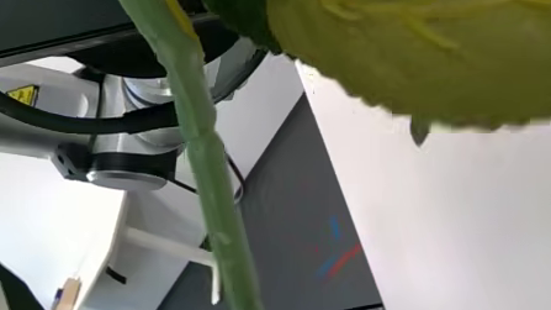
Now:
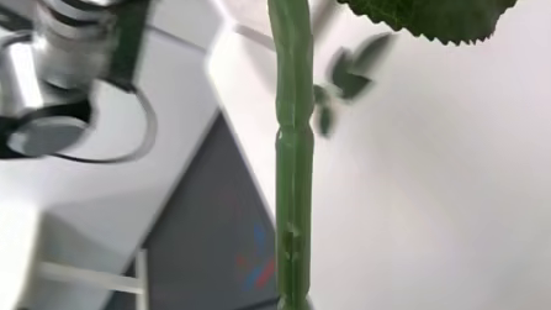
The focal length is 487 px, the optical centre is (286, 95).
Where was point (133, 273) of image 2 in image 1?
[209, 249]
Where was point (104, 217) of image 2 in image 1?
[187, 191]
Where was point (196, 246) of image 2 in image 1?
[272, 229]
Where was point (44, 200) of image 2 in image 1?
hidden
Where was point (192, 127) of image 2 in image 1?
[276, 111]
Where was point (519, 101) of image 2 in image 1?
out of view
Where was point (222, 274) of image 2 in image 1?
[296, 260]
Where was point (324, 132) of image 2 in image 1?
[418, 138]
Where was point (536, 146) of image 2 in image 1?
out of view
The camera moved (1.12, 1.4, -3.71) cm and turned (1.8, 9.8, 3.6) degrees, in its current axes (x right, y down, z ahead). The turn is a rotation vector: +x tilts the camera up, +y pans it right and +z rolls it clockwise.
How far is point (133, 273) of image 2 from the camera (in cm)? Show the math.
Same point in image 1: (209, 249)
Lens distortion: small
Corrected for the turn = (209, 249) rotated by (-1.8, -9.8, -3.6) degrees = (130, 280)
Parallax in y = 280 − 273 = 7 px, too small to triangulate
Estimated depth ≈ 306.2 cm
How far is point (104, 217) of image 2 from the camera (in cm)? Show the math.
Same point in image 1: (187, 191)
Lens distortion: small
Corrected for the turn = (187, 191) rotated by (-1.8, -9.8, -3.6) degrees = (102, 221)
Parallax in y = 221 − 217 = 4 px, too small to triangulate
Estimated depth ≈ 288.8 cm
